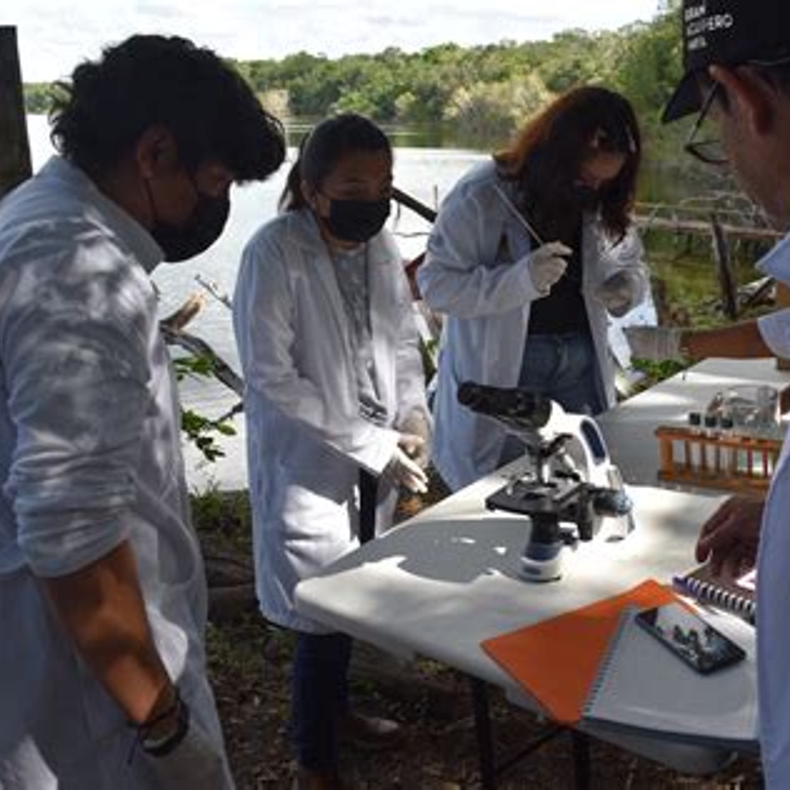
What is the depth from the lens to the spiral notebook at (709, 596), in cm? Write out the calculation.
Edges: (672, 578), (756, 614)
Physical size across the view: about 15.6 cm
Size in the image = sqrt((756 - 672)^2 + (614 - 578)^2) = 91 px
Focal length: about 1010 px
Depth = focal length * physical size / size in the image = 1010 * 15.6 / 91 = 173.1 cm
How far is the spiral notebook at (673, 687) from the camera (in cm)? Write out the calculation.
Edges: (586, 705), (757, 704)
Physical size across the view: about 24.6 cm
Size in the image = sqrt((757 - 586)^2 + (705 - 704)^2) = 171 px
Depth = focal length * physical size / size in the image = 1010 * 24.6 / 171 = 145.3 cm
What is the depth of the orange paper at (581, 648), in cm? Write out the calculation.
Edges: (489, 658), (673, 590)
Physical size across the view: about 31.0 cm
Size in the image = sqrt((673 - 489)^2 + (658 - 590)^2) = 196 px
Depth = focal length * physical size / size in the image = 1010 * 31.0 / 196 = 159.7 cm
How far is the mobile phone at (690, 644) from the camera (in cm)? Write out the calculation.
Edges: (651, 608), (727, 668)
Physical size across the view: about 15.1 cm
Size in the image = sqrt((727 - 651)^2 + (668 - 608)^2) = 97 px
Depth = focal length * physical size / size in the image = 1010 * 15.1 / 97 = 157.2 cm
